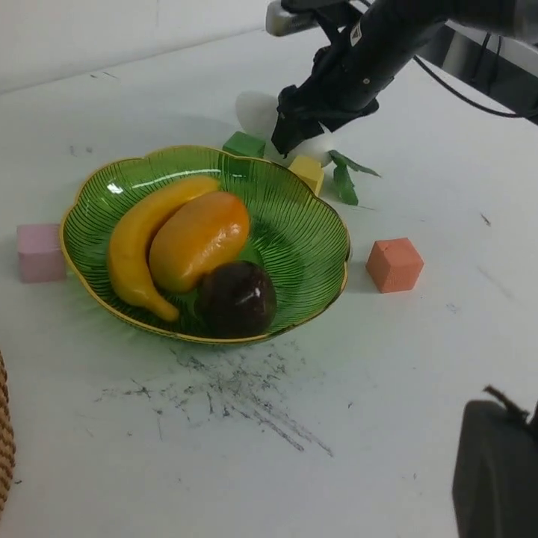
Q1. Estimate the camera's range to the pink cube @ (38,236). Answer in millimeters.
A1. 550 mm.

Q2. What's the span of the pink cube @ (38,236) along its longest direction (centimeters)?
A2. 5 cm.

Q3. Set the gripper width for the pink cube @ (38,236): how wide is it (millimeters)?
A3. 32 mm.

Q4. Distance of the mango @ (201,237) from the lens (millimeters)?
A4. 545 mm.

